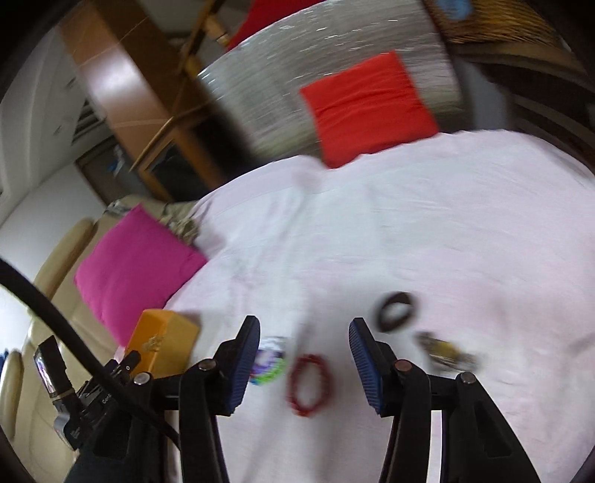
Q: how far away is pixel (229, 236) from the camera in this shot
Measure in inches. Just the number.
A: 25.2
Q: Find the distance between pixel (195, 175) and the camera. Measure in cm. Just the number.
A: 90.0
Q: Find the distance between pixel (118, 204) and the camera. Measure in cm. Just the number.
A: 82.4
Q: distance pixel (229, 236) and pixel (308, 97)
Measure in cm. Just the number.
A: 60.6
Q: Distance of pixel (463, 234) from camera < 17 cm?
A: no
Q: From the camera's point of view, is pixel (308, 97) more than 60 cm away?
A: yes
